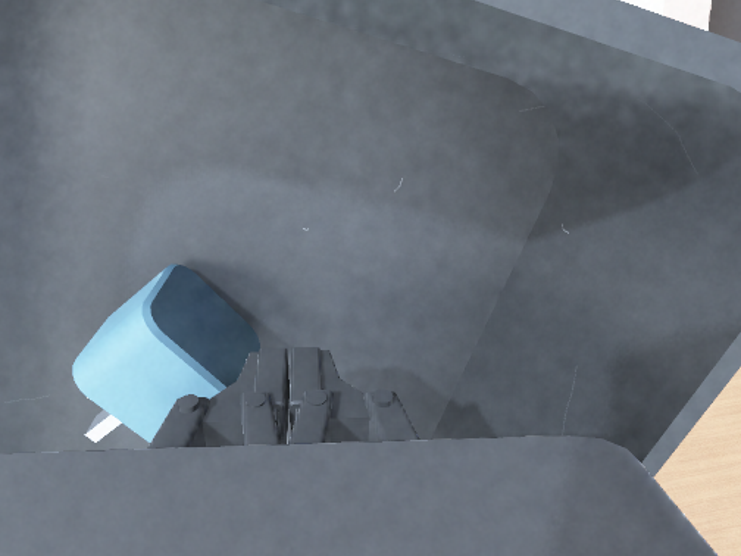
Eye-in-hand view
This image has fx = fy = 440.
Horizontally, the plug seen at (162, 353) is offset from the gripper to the left.
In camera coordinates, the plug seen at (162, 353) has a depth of 0.111 metres.
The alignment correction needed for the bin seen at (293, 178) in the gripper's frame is 0.001 metres to the right and 0.046 metres up.
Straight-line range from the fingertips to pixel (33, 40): 0.111 metres.
